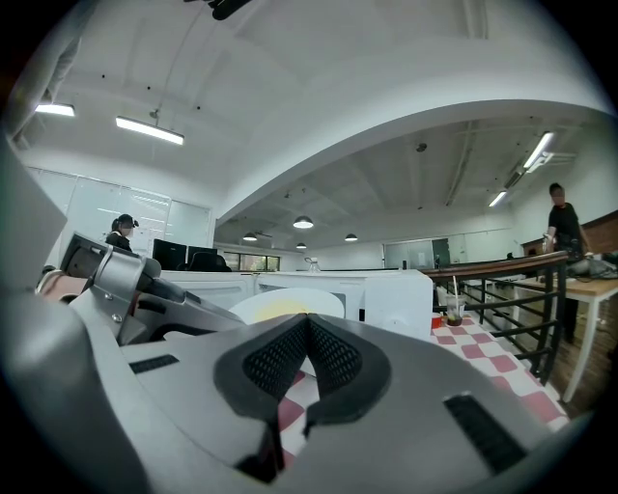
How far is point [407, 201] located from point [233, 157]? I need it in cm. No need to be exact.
approximately 503cm
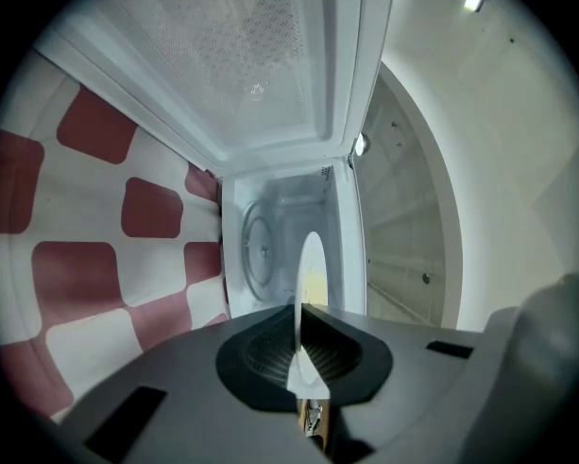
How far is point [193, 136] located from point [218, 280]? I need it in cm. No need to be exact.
approximately 23cm
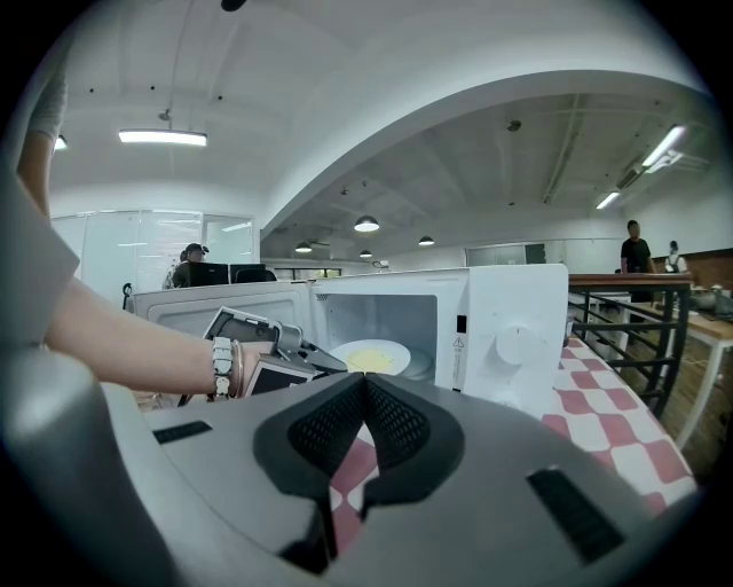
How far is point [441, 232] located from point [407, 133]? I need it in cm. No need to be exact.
approximately 450cm
